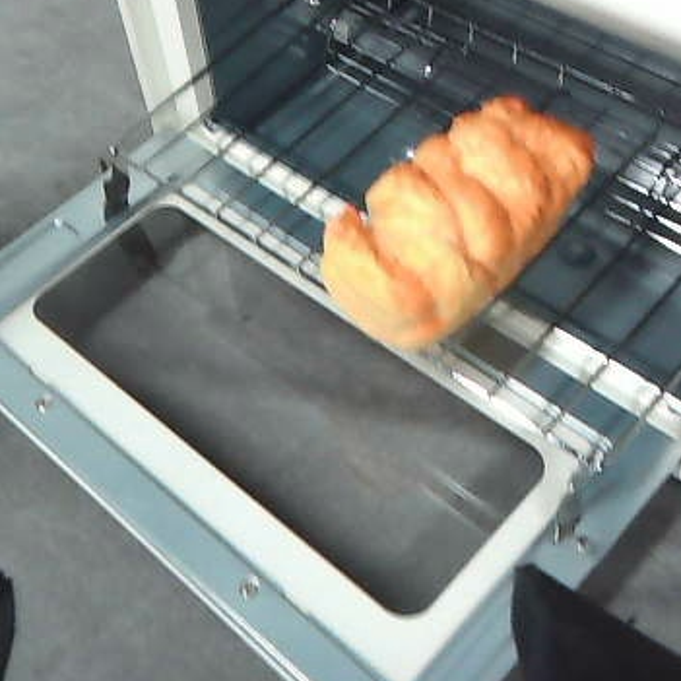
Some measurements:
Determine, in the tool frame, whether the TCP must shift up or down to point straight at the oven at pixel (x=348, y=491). Down.
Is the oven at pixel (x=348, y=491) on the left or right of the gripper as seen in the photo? Right.
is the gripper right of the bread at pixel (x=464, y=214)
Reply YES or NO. NO.
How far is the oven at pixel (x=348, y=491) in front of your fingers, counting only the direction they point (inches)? 9.1 in.
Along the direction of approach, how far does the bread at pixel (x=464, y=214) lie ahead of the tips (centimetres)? 19.7 cm.
